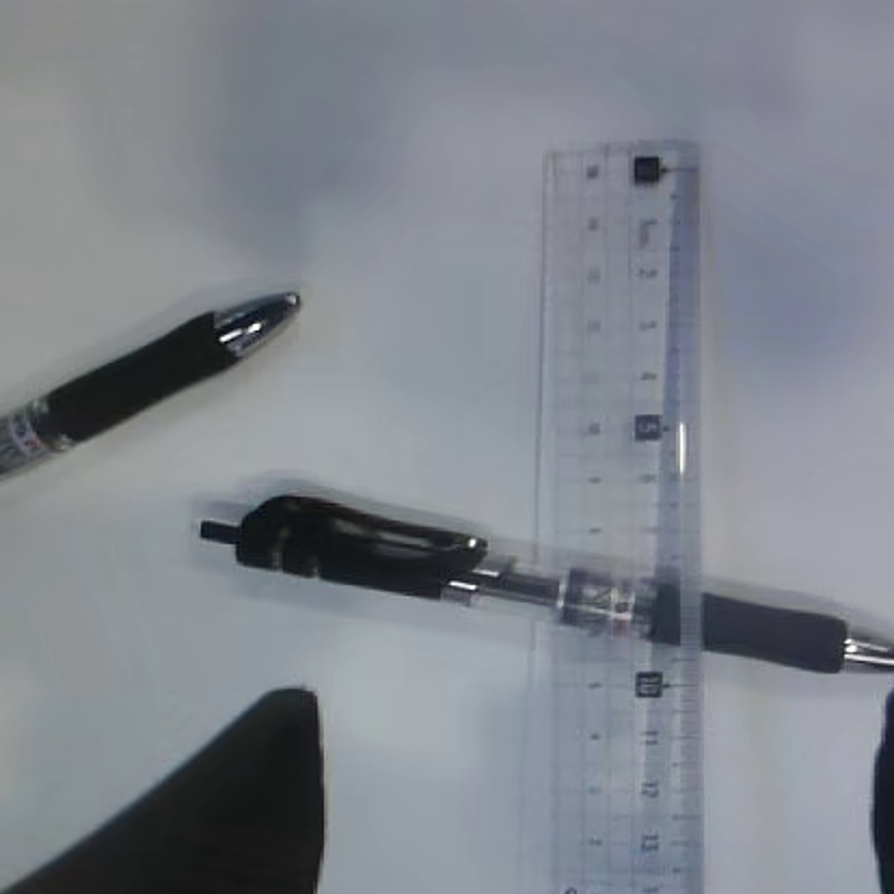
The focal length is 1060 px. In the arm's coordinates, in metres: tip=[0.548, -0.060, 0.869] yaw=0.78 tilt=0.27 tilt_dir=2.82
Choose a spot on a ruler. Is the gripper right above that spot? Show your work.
Ruler: pixel (616, 448)
Where the gripper would land: (649, 579)
Offset right in the image ≈ -0.007 m
Offset up in the image ≈ 0.027 m
Image right, in the arm's axes = (cos(yaw), sin(yaw)) = (cos(0.78), sin(0.78)) = (0.711, 0.703)
Image up, in the arm's axes = (-sin(yaw), cos(yaw)) = (-0.703, 0.711)
Move = offset right × image right + offset up × image up = -0.007 × (0.711, 0.703) + 0.027 × (-0.703, 0.711) = (-0.024, 0.014) m
Goal = tip + move = (0.548, -0.060) + (-0.024, 0.014) = (0.524, -0.046) m
Distance to move = √((-0.024)² + 0.014²) = 0.028 m
Lined up (within 0.02 m)? 0.028 ≥ 0.02, so no
